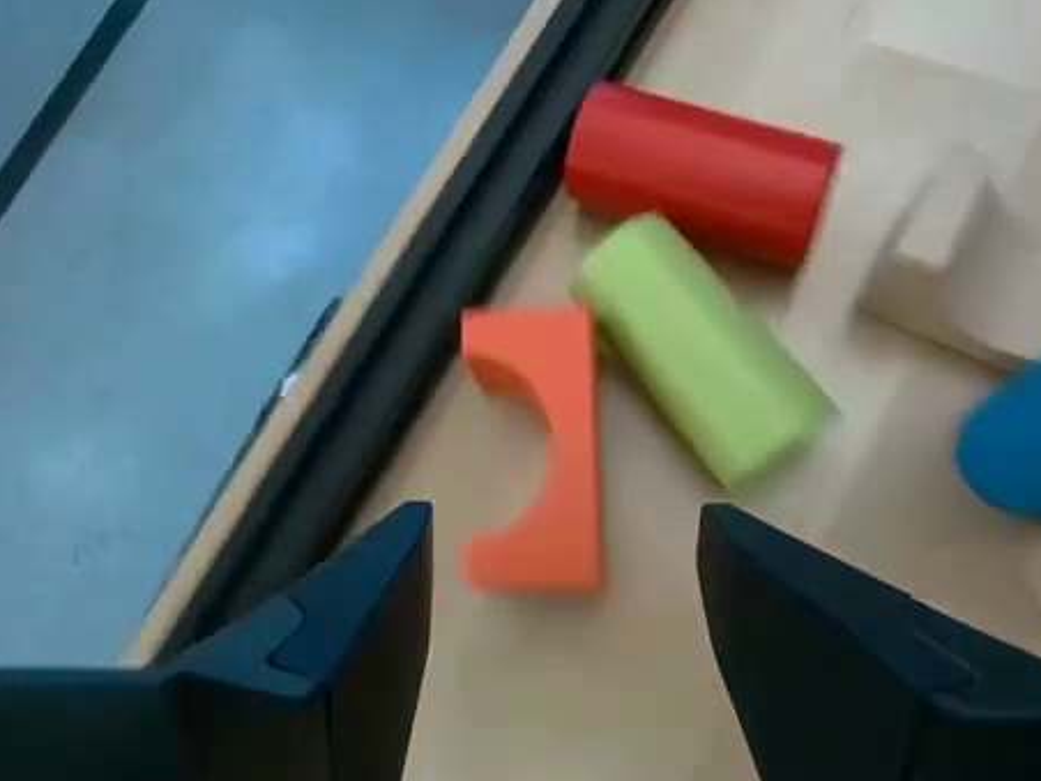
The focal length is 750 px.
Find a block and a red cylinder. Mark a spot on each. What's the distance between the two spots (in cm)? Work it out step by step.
Block: pixel (745, 406), depth ≈ 14.9 cm
Red cylinder: pixel (673, 160), depth ≈ 16.7 cm
Offset in the image plane ≈ 5.6 cm
Depth offset = 16.7 - 14.9 = 1.8 cm
Distance = sqrt(offset in the image plane^2 + depth offset^2) = sqrt(5.6^2 + 1.8^2) = 5.9 cm
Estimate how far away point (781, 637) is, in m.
0.08
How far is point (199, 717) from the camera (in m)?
0.04
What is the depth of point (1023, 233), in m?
0.17
